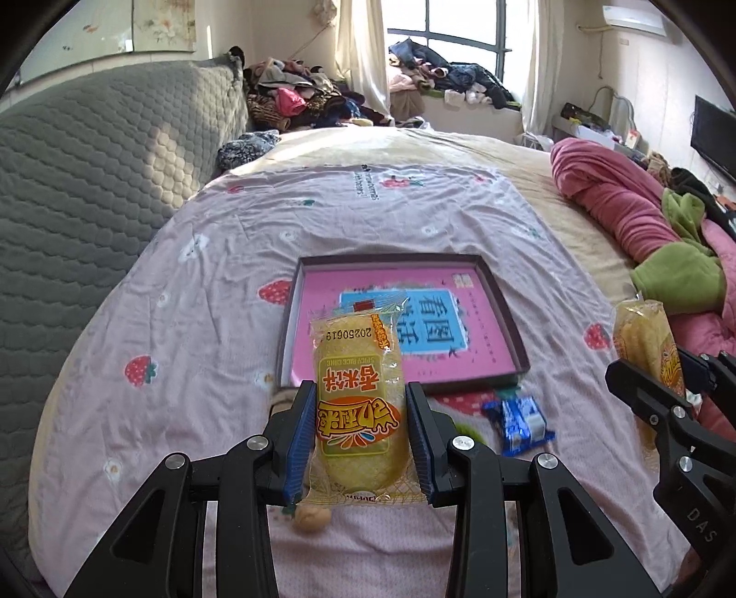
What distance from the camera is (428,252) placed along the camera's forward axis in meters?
0.487

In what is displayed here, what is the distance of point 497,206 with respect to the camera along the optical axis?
0.618m

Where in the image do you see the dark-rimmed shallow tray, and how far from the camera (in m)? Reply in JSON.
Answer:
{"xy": [504, 313], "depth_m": 0.372}

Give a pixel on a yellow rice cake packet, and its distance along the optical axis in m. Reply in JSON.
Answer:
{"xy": [357, 405], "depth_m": 0.109}

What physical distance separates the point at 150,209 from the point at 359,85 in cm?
198.9

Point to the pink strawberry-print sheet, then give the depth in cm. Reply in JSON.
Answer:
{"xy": [184, 331], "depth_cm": 37.6}

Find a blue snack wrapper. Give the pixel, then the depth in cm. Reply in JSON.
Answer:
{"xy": [518, 421], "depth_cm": 26.2}

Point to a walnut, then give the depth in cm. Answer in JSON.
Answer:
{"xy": [313, 518], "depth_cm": 20.6}

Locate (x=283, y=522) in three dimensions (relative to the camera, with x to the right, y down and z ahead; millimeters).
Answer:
(-78, 202, 214)

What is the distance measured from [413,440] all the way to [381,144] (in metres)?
1.231

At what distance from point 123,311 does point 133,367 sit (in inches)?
5.81

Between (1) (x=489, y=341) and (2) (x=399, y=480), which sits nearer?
(2) (x=399, y=480)

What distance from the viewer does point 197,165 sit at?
2.695ft

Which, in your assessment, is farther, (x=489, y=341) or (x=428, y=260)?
(x=428, y=260)

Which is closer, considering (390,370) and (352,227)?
(390,370)

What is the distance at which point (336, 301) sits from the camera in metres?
0.417

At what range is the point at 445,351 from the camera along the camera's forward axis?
0.357 m

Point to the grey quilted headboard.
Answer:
[92, 184]

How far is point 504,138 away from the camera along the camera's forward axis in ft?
7.305

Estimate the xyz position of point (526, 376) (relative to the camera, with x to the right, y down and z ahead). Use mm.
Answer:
(215, 81, 326)

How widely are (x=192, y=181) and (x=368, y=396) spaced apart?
1063mm

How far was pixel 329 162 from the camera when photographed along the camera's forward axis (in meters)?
0.876

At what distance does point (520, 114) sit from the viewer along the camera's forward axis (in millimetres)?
1996
